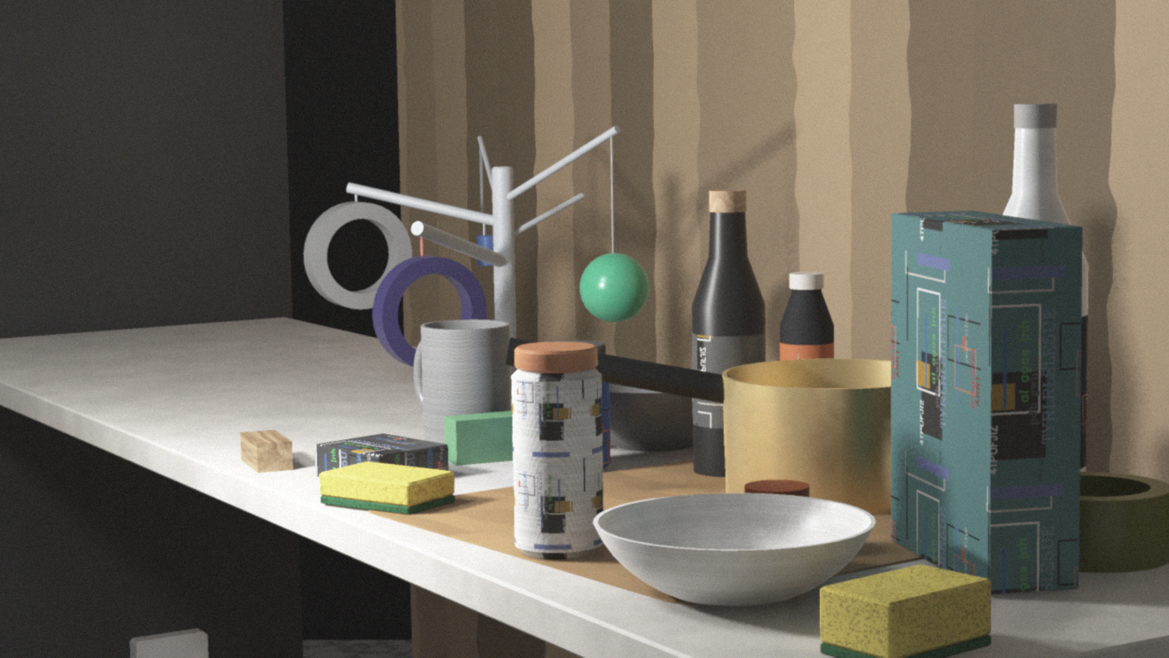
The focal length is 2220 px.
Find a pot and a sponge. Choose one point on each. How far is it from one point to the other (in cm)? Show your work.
Pot: at (787, 420), depth ≈ 164.0 cm
Sponge: at (906, 614), depth ≈ 122.6 cm
Difference in the image plane ≈ 9.5 cm
Depth difference = 164.0 - 122.6 = 41.4 cm
Total distance = √(difference in the image plane² + depth difference²) = √(9.5² + 41.4²) = 42.5 cm
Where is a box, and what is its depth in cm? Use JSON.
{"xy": [987, 396], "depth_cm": 137.7}
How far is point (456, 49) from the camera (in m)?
2.95
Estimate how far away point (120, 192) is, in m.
2.90
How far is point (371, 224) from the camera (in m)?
4.69
